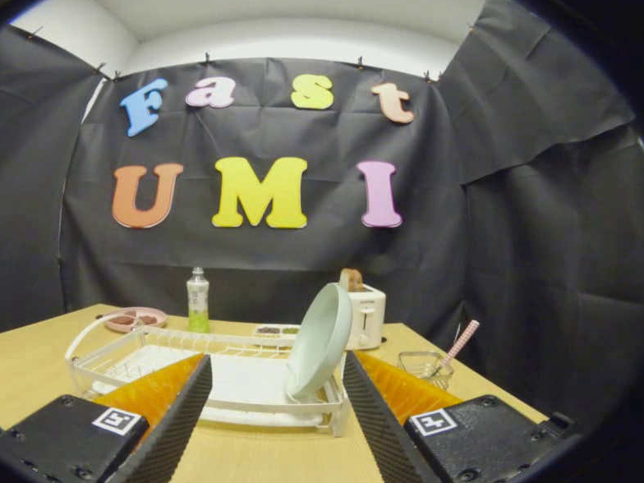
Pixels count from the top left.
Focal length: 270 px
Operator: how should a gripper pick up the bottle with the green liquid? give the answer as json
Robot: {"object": "bottle", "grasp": "close the jaws around the sides of the body", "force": "gentle but firm", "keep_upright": true}
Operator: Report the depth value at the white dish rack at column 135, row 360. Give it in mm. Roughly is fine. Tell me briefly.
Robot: About 367mm from the camera.
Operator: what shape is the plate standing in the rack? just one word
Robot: round
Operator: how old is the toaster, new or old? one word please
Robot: unknown
